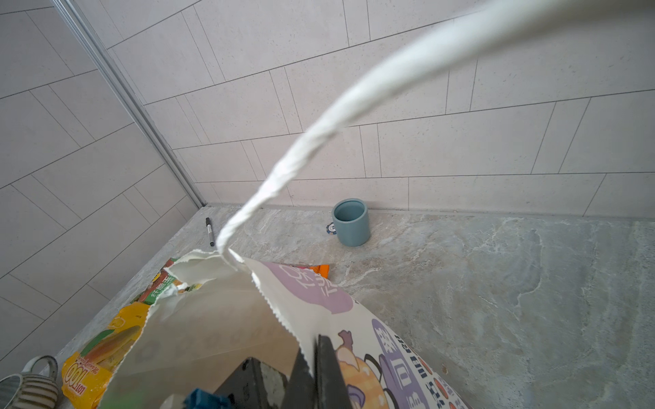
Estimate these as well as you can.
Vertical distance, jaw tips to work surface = 285 mm
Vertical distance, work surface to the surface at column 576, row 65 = 239 mm
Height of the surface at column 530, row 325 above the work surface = 0 mm
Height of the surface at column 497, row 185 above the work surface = 48 mm
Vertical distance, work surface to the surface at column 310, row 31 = 362 mm
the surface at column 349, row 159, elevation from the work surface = 118 mm
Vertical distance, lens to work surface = 381 mm
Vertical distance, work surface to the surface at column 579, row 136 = 137 mm
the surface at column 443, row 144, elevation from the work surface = 138 mm
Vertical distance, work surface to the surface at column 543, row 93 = 208 mm
